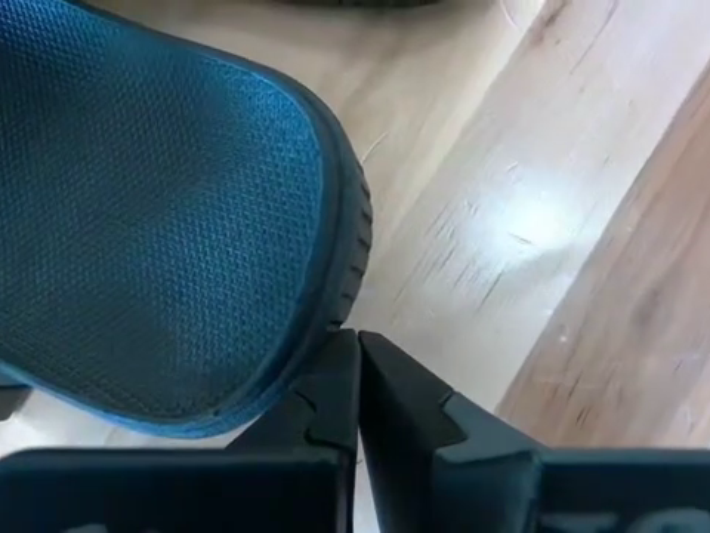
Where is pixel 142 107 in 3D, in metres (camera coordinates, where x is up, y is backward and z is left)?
(0.040, -0.116, 0.053)

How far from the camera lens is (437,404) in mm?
70

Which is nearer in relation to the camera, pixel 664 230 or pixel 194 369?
pixel 194 369

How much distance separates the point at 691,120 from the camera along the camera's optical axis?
13.5 centimetres

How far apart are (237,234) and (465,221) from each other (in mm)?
62

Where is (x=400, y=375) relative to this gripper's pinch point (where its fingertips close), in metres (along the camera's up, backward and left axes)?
(0.002, 0.029, -0.006)

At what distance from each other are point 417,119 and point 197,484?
0.124 meters

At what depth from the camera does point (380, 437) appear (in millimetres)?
81

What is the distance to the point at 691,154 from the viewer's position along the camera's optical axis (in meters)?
0.134

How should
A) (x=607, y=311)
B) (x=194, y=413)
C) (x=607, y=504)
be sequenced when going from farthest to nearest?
1. (x=607, y=311)
2. (x=194, y=413)
3. (x=607, y=504)

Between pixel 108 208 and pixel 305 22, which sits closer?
pixel 108 208

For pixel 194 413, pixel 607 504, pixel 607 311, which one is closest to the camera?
pixel 607 504

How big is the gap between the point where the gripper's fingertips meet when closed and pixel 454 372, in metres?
0.030

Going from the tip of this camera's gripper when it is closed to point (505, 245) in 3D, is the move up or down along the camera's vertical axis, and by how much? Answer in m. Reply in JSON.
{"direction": "up", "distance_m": 0.026}

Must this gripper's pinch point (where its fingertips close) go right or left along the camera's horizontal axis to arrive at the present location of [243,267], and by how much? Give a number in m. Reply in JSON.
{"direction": "left", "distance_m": 0.028}

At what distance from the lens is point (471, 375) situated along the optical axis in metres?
0.127

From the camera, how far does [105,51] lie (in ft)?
0.386

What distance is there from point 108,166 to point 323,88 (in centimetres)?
6.5

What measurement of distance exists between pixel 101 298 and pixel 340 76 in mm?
91

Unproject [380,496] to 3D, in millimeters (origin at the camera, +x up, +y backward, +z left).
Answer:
(-40, -83, -4)

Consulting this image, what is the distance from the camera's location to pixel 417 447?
0.064 meters

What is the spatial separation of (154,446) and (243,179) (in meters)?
0.079

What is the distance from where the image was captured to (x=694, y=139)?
134mm

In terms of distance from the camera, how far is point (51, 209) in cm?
11.4

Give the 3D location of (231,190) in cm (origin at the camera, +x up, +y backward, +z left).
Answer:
(1.8, -11.2, 3.0)

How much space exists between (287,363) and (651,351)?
92 mm
